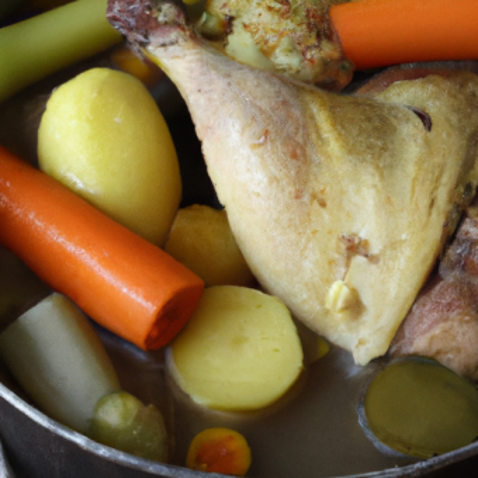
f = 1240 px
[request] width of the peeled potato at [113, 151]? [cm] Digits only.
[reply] 4.0
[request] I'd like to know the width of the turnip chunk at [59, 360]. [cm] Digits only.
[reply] 2.9
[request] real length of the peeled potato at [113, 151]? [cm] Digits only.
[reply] 6.1
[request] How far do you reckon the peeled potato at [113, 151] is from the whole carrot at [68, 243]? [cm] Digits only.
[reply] 3.5
